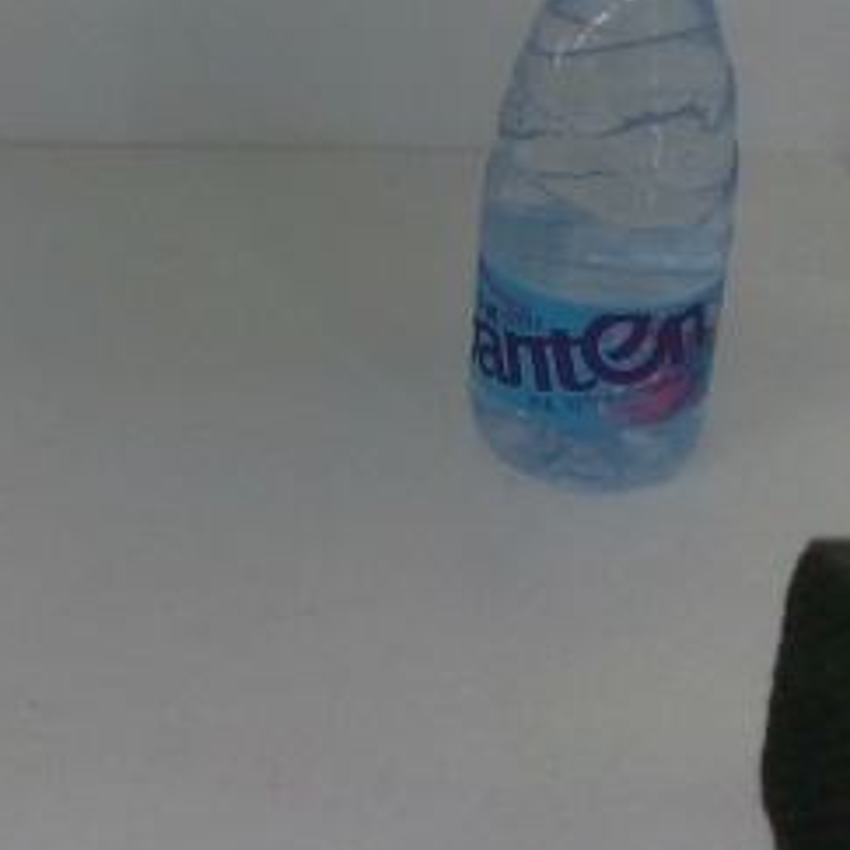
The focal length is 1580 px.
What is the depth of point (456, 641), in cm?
39.5
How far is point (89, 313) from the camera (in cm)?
53.4
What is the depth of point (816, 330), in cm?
52.6
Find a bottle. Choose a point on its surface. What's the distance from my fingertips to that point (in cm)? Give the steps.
Where the fingertips would meet: at (297, 657), depth ≈ 11.9 cm
Bottle: at (610, 180), depth ≈ 40.3 cm
Ahead = object depth - fingertip depth = 40.3 - 11.9 = 28.4 cm
Right of the fingertips ≈ 9.6 cm
Down from the fingertips ≈ -4.6 cm
Total distance = sqrt(ahead^2 + right^2 + down^2) = sqrt(28.4^2 + 9.6^2 + (-4.6)^2) = 30.3 cm
